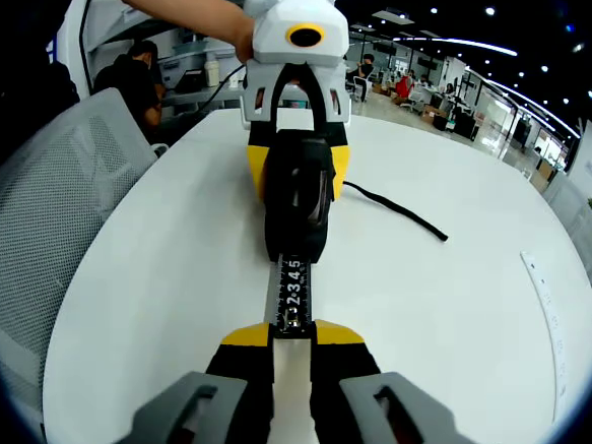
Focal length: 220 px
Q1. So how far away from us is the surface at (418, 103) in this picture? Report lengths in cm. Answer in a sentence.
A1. The range from the camera to the surface at (418, 103) is 372.5 centimetres.

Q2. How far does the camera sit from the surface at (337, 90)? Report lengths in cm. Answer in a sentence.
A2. The surface at (337, 90) has a depth from the camera of 16.5 centimetres.

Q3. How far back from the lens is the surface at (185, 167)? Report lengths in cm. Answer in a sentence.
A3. The estimated depth of the surface at (185, 167) from the camera is 27.1 centimetres.

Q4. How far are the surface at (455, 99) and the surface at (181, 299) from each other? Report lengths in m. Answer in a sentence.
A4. In the real scene, the surface at (455, 99) and the surface at (181, 299) are separated by 5.589 metres, point to point.

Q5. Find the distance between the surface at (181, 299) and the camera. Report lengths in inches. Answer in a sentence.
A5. The distance from the camera to the surface at (181, 299) is 5.5 inches.

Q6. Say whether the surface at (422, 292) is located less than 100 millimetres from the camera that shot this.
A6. No.

